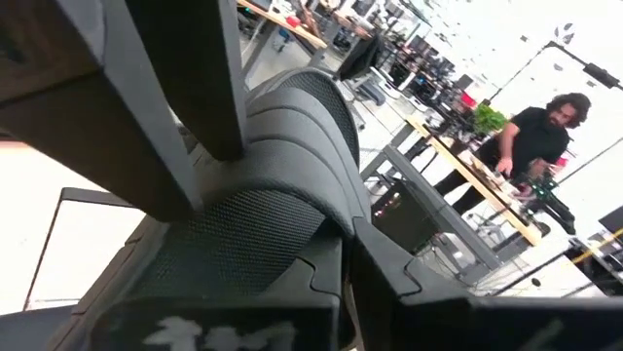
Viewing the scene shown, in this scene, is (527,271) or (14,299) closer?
(14,299)

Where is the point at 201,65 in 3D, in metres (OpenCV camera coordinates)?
(-0.032, -0.032, 0.091)

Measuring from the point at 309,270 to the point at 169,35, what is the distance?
0.241 feet

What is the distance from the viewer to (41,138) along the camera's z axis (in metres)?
0.06

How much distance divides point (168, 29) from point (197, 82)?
0.050 ft

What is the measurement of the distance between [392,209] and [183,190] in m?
2.38

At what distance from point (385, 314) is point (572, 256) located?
2.74m

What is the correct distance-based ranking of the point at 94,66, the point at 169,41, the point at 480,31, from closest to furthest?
the point at 94,66, the point at 169,41, the point at 480,31

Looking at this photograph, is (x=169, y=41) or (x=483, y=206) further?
(x=483, y=206)

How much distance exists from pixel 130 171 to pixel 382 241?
0.06m

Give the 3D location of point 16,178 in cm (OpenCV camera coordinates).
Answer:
(-33.9, 0.2, 35.5)

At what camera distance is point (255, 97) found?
0.445 feet

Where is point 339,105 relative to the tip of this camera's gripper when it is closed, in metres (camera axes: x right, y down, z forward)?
(0.005, -0.061, 0.077)

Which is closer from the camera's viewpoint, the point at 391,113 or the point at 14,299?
the point at 14,299

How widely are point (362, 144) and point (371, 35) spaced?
4.100 ft

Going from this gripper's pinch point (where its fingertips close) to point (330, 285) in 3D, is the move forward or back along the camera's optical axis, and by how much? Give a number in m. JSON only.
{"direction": "back", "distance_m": 0.047}

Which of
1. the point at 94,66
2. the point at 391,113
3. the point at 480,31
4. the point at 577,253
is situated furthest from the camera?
the point at 391,113

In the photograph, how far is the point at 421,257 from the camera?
2.38 m

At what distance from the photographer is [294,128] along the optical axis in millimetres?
113

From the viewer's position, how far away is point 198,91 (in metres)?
0.10

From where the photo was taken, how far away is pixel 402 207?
7.576 feet

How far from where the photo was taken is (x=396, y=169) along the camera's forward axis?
254.4 centimetres

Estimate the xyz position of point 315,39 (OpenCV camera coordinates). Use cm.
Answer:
(2.3, -113.4, 259.3)

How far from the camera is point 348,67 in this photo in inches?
146.27

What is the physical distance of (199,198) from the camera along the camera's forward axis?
0.08 m

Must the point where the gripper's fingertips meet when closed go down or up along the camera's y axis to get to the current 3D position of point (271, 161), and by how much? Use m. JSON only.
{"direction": "up", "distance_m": 0.023}

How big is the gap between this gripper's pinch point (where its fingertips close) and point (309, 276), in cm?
4.5
